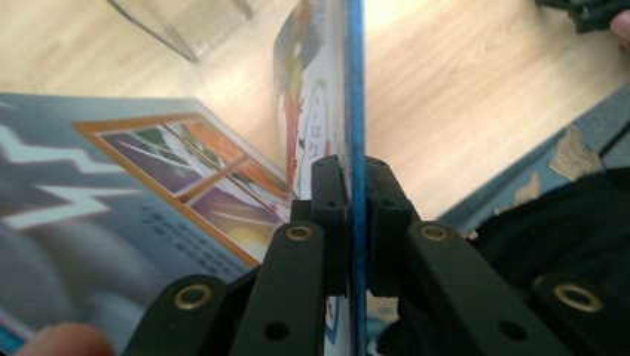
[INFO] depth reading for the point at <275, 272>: 6 cm
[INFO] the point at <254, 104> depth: 36 cm
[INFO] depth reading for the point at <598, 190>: 42 cm
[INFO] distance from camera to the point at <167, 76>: 35 cm
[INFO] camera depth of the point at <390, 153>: 37 cm
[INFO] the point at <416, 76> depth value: 36 cm
